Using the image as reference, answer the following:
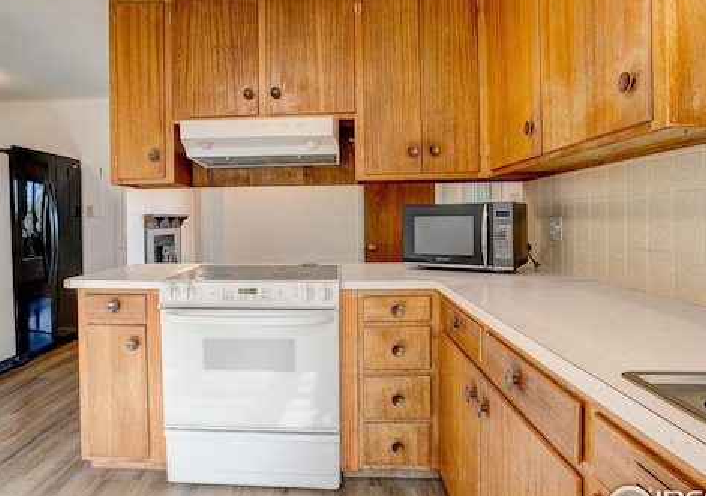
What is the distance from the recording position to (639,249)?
5.15ft

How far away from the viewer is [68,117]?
4143 mm

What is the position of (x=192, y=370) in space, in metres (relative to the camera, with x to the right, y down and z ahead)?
(-0.67, 0.51, 1.85)

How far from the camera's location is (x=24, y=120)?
4.09 metres

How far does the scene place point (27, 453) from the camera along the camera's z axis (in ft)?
6.80

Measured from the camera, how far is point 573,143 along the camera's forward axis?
1.40 metres

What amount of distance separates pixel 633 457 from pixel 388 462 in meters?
1.41

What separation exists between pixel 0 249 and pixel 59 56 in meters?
1.47

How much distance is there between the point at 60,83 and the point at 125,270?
2.37 metres

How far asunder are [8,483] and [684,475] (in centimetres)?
234

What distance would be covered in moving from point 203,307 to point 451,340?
3.26 feet

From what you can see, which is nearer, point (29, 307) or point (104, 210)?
point (29, 307)

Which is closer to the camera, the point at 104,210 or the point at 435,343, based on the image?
the point at 435,343

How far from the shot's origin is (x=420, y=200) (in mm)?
4371

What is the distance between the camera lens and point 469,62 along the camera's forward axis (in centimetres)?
216

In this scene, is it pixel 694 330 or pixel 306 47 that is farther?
pixel 306 47

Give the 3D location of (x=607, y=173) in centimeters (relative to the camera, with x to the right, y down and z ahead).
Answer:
(90, -27, 171)

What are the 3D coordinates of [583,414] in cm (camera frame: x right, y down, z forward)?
(39, 29, 83)

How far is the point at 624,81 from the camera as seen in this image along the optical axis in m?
1.14

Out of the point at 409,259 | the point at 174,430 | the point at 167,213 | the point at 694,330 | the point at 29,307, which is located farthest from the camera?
the point at 167,213

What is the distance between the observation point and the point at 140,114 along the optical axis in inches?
84.0

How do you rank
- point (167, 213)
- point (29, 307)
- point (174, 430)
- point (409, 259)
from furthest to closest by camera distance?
point (167, 213)
point (29, 307)
point (409, 259)
point (174, 430)

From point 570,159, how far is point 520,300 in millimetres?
574
